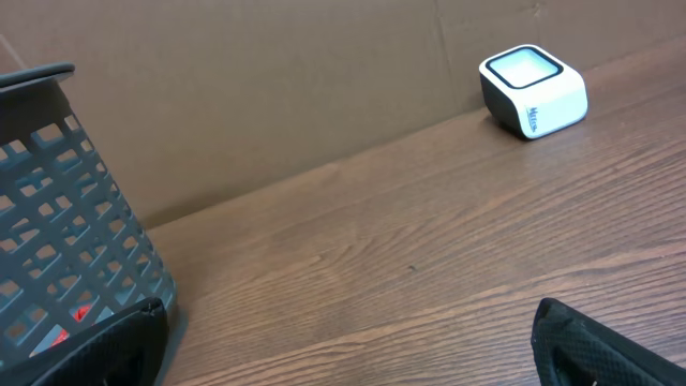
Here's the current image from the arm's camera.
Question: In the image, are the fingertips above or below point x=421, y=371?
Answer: Above

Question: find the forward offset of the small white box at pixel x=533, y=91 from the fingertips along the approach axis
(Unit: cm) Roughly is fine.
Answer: Approximately 38 centimeters

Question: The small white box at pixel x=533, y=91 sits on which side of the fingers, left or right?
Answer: Right

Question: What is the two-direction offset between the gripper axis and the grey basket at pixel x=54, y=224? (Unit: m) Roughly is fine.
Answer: 0.21 meters left, 0.06 meters down

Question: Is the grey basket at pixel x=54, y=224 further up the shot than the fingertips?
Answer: Yes

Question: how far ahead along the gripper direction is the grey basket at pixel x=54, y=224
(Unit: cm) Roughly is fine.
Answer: Approximately 15 centimeters

